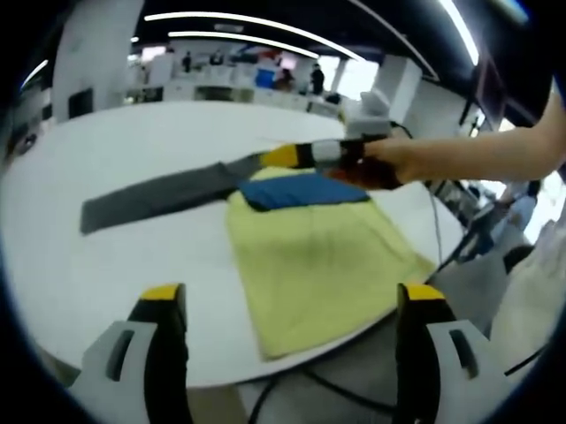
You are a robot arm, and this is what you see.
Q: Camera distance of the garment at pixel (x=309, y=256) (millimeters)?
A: Close to 271 millimeters.
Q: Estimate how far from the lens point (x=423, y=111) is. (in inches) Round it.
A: I'd estimate 141 inches.
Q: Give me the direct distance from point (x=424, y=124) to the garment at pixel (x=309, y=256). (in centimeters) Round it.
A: Estimated: 535 centimeters.
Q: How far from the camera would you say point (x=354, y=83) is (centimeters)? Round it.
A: 521 centimeters.
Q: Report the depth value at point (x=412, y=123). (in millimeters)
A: About 3968 millimeters.
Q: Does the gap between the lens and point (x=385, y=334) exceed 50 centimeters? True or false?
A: False
